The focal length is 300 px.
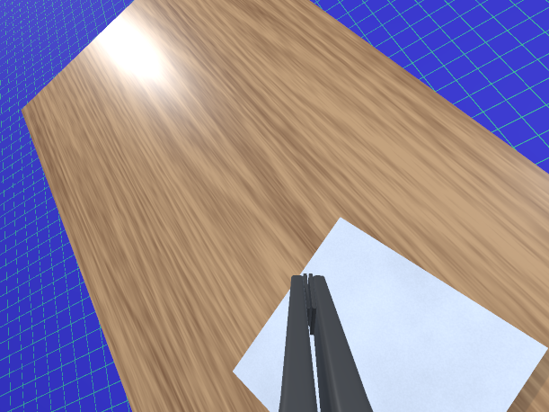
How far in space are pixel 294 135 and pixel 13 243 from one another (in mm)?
245

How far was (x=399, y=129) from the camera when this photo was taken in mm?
167

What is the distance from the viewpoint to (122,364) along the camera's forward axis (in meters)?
0.185

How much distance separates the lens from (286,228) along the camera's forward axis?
17.4 cm

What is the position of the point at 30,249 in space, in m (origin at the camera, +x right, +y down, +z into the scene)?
(-0.191, 0.034, 0.240)

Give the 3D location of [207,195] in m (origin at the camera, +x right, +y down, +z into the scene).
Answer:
(-0.044, -0.007, 0.198)

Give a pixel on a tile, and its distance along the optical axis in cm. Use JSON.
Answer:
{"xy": [402, 339], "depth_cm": 13.7}

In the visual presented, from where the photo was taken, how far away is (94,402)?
18.5 centimetres

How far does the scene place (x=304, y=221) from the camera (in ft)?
0.561

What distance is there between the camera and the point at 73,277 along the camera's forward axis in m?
0.217

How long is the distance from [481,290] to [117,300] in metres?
0.207

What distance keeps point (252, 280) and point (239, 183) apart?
0.198 feet

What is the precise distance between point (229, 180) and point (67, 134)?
0.556 feet

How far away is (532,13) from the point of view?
16.1cm

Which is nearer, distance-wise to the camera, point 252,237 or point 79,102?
point 252,237

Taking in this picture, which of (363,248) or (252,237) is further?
(252,237)

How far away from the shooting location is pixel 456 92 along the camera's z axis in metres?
0.163

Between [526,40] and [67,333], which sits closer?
[526,40]
